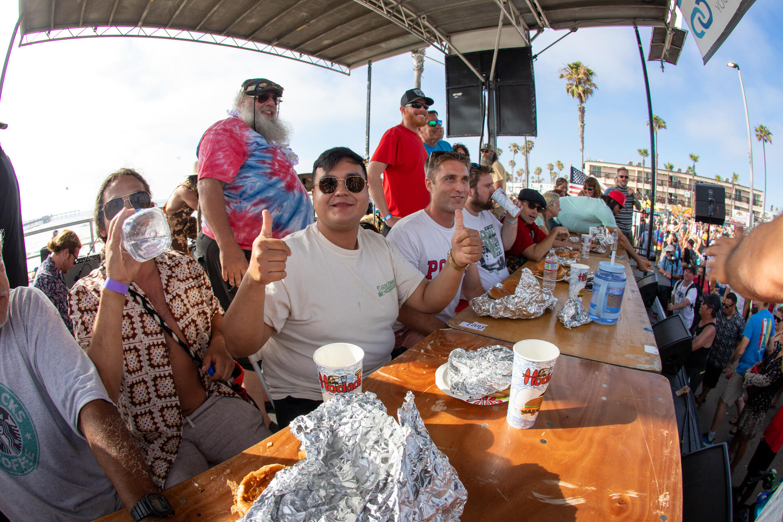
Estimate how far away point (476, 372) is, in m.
1.166
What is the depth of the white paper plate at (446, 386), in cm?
119.9
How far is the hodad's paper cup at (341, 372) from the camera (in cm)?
104.0
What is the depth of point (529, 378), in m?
1.027
